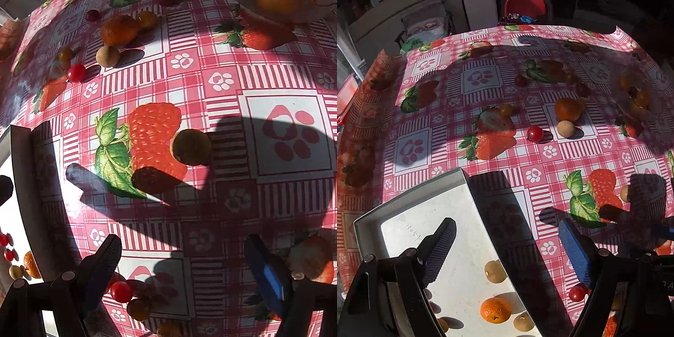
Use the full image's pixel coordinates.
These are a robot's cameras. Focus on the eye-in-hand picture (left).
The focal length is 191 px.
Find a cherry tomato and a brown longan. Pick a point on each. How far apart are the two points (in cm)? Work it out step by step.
Cherry tomato: pixel (121, 292), depth ≈ 14.3 cm
Brown longan: pixel (191, 147), depth ≈ 11.7 cm
Offset across the image ≈ 13.1 cm
Depth offset = 14.3 - 11.7 = 2.6 cm
Distance = sqrt(offset across the image^2 + depth offset^2) = sqrt(13.1^2 + 2.6^2) = 13.4 cm
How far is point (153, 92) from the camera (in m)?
0.15
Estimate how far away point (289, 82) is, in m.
0.12
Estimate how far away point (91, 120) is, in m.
0.16
